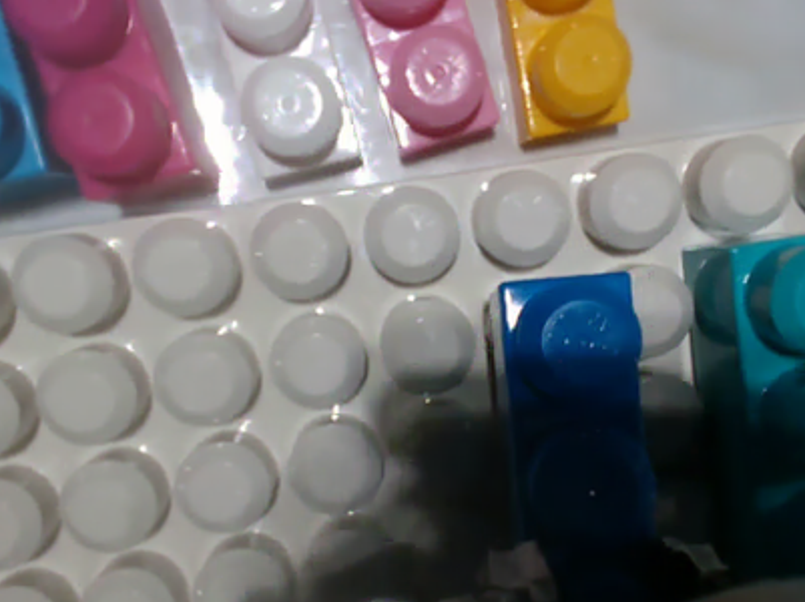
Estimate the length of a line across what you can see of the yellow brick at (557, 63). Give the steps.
Physical size ≈ 3.4 cm
Endpoints: (516, 69), (631, 55)
Size in pixels = sqrt((631 - 516)^2 + (69 - 55)^2) = 116 px
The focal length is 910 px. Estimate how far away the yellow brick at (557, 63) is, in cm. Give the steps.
Distance from the camera = focal length * physical size / size in pixels = 910 * 3.4 / 116 = 26.7 cm
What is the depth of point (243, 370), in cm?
25.5
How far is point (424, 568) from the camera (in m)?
0.272
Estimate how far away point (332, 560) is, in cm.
26.7
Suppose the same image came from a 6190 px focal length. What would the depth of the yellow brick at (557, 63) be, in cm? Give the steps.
Distance from the camera = focal length * physical size / size in pixels = 6190 * 3.4 / 116 = 181.4 cm
